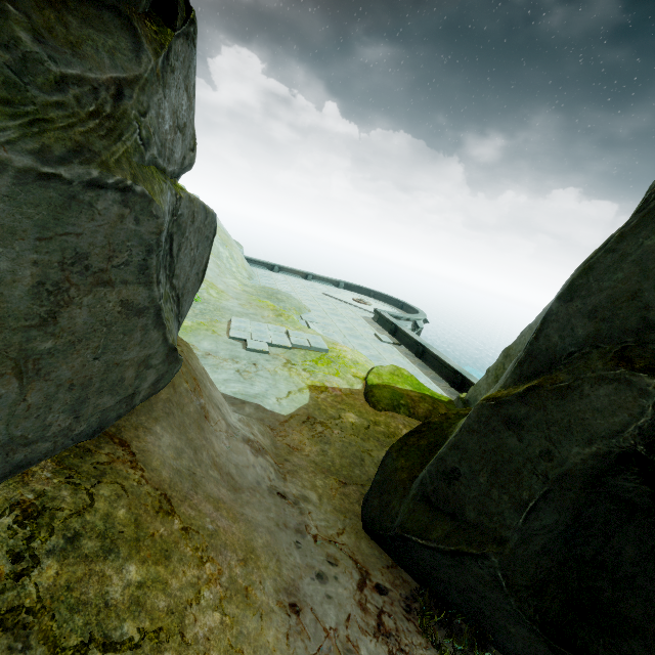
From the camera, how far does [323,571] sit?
4.28 meters

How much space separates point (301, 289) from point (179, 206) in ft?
87.2

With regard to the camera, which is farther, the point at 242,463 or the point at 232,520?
the point at 242,463

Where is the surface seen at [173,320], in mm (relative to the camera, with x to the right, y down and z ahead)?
(-1655, -71, 3520)

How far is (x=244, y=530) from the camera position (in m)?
3.88

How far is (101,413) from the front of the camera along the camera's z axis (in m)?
2.72

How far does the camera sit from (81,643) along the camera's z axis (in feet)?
6.66

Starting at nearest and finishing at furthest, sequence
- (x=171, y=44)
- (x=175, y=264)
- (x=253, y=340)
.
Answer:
(x=171, y=44) < (x=175, y=264) < (x=253, y=340)

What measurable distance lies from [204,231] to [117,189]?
80.0 inches

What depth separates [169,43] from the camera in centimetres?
227

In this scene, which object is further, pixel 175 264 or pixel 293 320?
pixel 293 320

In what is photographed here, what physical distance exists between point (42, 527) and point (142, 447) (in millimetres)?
1183

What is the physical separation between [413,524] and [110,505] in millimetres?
3835

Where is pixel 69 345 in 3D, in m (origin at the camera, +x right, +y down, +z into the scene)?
(-1.71, 0.12, 2.17)

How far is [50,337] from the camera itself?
2.04 metres

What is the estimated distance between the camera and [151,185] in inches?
85.4

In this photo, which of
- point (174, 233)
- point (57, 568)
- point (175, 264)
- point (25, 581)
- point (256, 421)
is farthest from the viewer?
point (256, 421)

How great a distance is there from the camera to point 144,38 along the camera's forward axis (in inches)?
81.0

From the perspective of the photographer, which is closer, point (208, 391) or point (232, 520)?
point (232, 520)

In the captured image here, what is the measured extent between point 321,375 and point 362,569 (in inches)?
274

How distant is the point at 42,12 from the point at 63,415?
2.39 m

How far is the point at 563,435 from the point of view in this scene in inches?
144

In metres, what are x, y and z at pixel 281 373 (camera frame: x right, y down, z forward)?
(-1.49, 1.49, 10.68)
